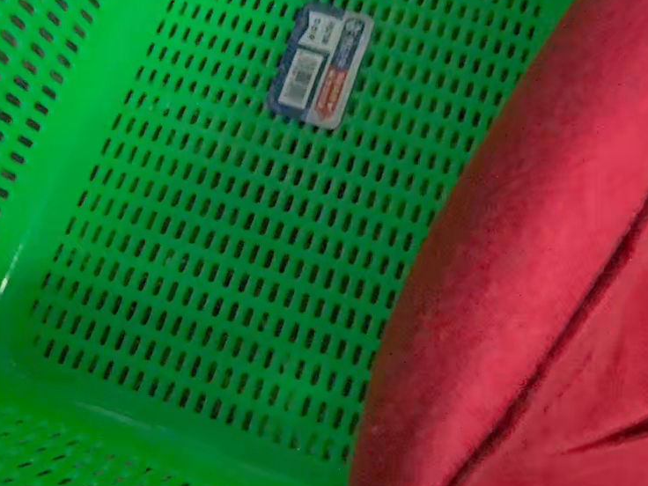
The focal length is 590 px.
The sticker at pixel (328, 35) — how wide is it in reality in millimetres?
33mm wide.
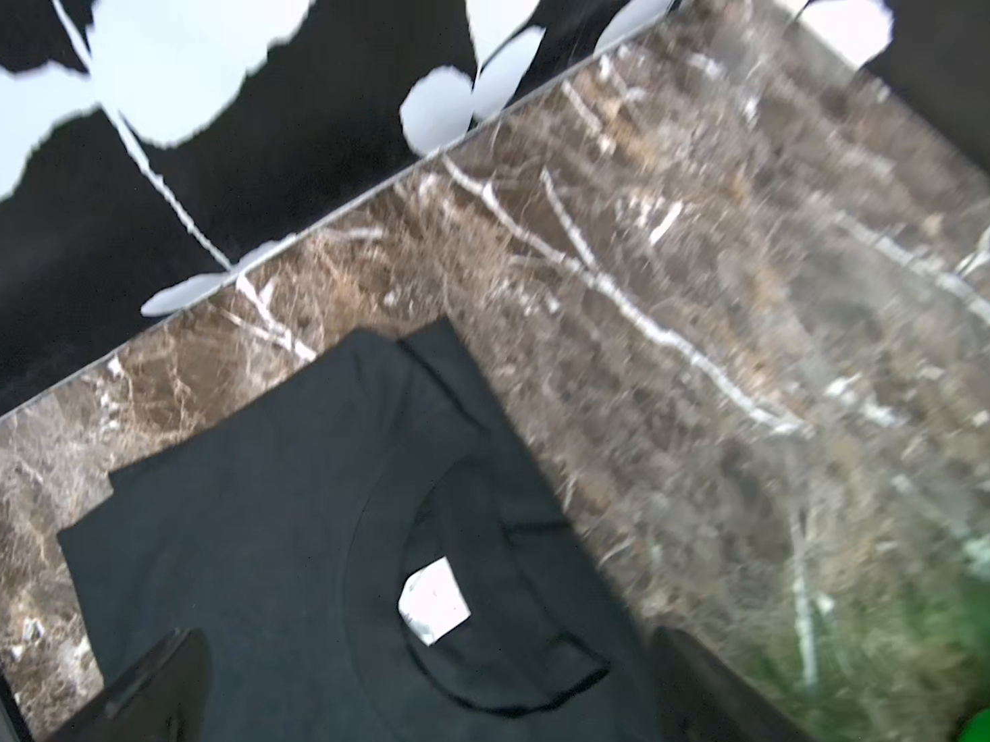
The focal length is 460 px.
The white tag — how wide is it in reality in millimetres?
30mm wide.
